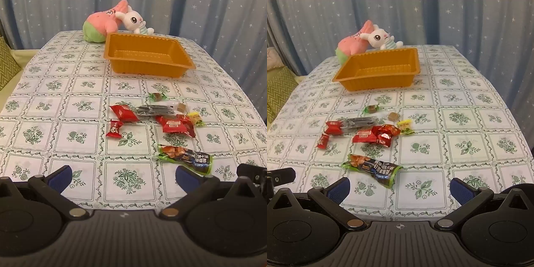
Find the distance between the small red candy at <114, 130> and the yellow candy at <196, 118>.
distance from the small red candy at <114, 130> to the yellow candy at <196, 118> is roughly 20.0 cm
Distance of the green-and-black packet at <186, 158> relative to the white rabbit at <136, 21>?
Between the white rabbit at <136, 21> and the green-and-black packet at <186, 158>, the distance is 59.2 cm.
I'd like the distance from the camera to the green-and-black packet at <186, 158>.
The distance from the camera to the green-and-black packet at <186, 158> is 28.1 cm.
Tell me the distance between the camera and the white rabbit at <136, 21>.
Measured from the camera, the white rabbit at <136, 21> is 55.5 cm away.
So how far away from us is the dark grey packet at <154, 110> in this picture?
The range from the camera to the dark grey packet at <154, 110> is 33.3 cm.
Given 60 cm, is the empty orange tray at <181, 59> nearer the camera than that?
yep
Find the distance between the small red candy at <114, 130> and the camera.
Measured from the camera, the small red candy at <114, 130> is 30.5 cm away.
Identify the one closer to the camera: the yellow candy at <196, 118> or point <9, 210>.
From the camera's viewpoint, the closer of the yellow candy at <196, 118> and point <9, 210> is point <9, 210>.
